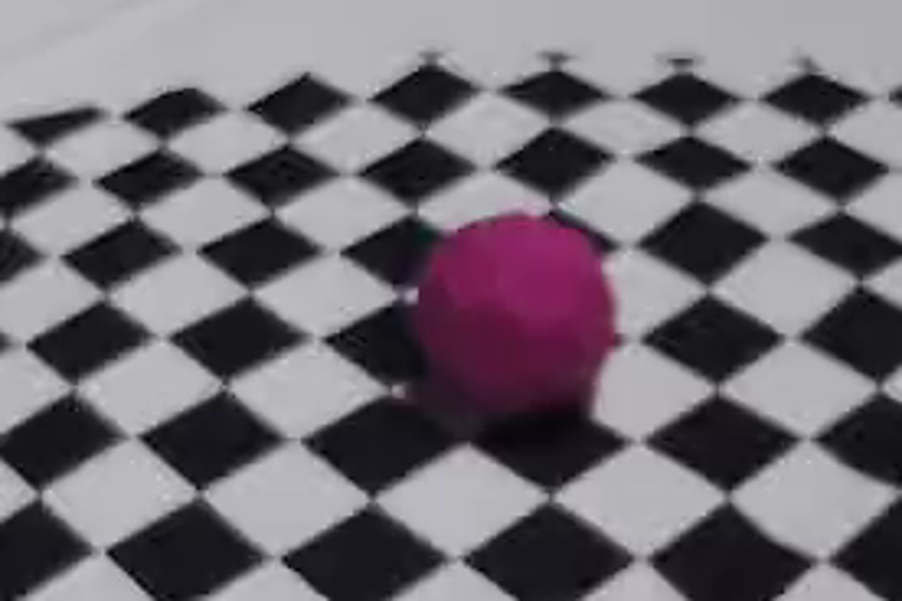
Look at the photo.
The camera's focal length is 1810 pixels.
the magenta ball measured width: 32 mm
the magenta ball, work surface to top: 31 mm
